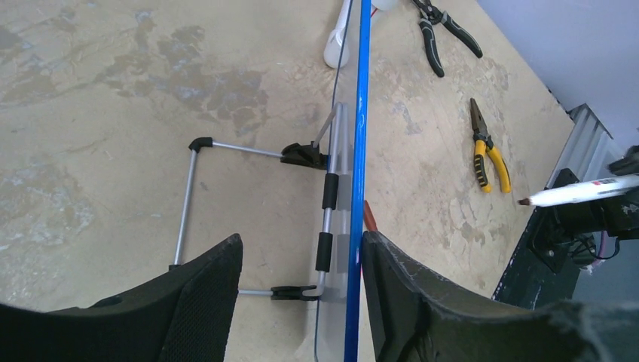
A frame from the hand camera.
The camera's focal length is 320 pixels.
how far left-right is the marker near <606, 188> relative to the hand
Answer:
Roughly 5.9 in right for the marker near <606, 188>.
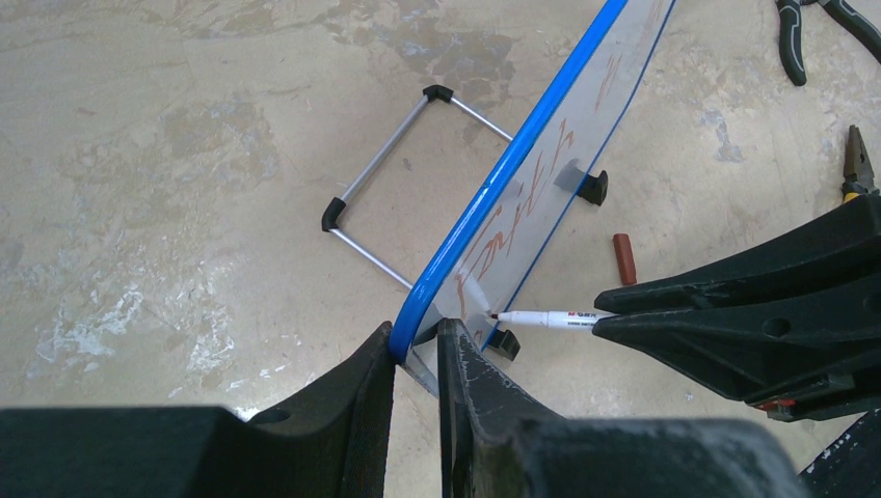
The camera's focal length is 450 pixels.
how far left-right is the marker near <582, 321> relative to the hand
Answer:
Roughly 3.1 in right for the marker near <582, 321>.
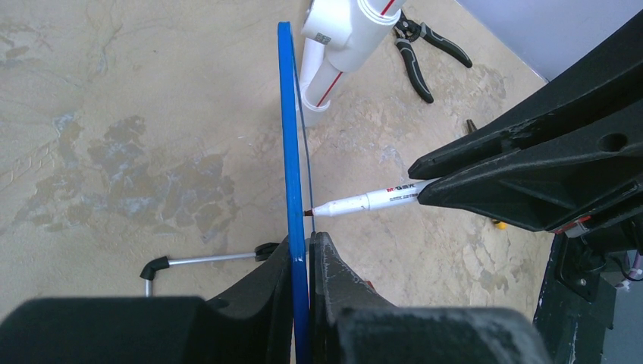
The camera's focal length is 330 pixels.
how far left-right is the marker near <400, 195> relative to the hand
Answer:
Roughly 1.8 in right for the marker near <400, 195>.
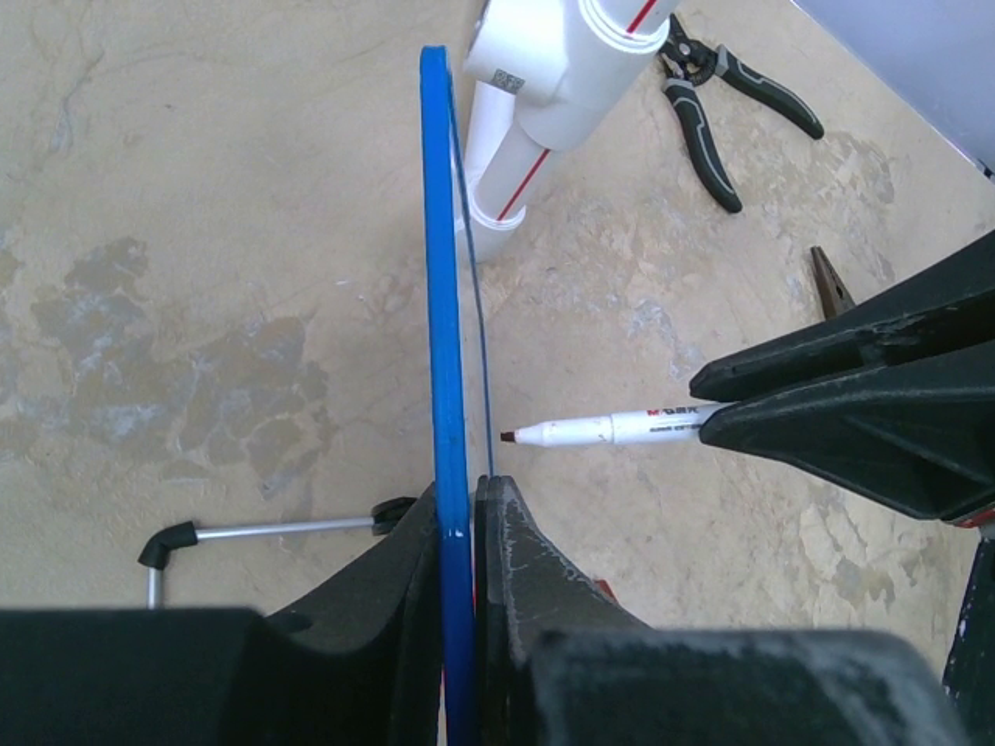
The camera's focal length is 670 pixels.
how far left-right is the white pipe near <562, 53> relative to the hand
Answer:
Roughly 1.0 in right for the white pipe near <562, 53>.
